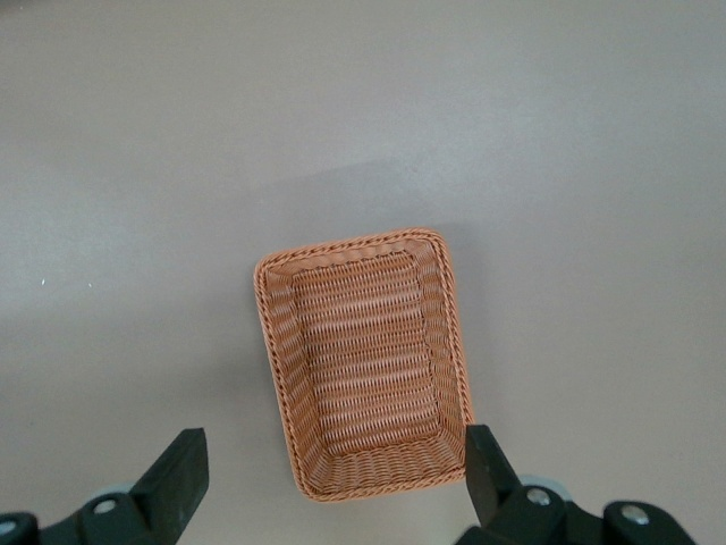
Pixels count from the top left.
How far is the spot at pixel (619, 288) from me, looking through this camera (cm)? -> 59.6
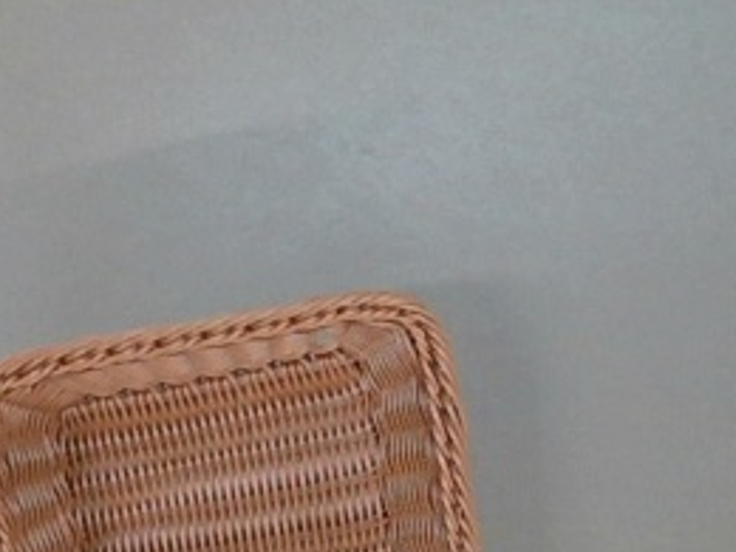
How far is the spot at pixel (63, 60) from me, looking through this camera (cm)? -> 57.7
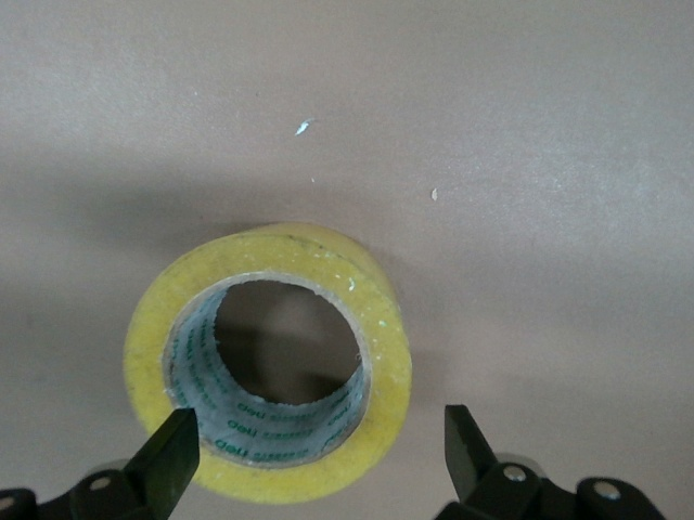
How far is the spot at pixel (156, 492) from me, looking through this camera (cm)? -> 11.7
